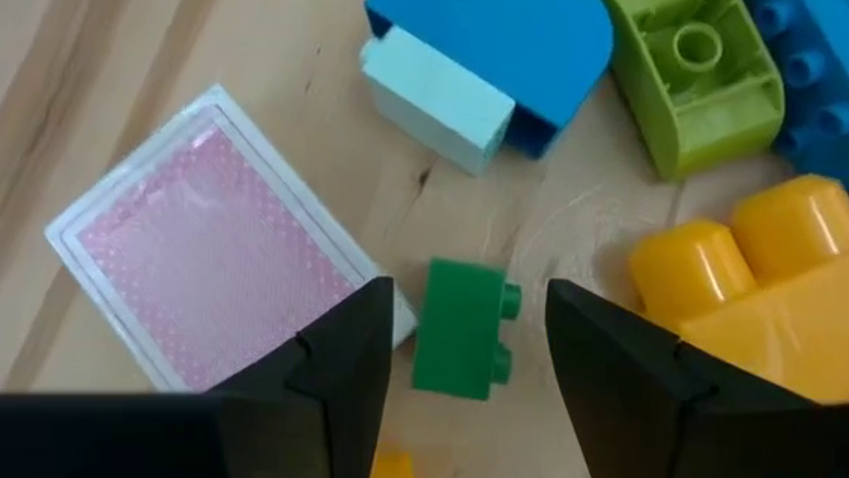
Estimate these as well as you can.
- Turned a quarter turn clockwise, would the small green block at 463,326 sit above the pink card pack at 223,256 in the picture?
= no
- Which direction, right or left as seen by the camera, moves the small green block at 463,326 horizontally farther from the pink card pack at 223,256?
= right
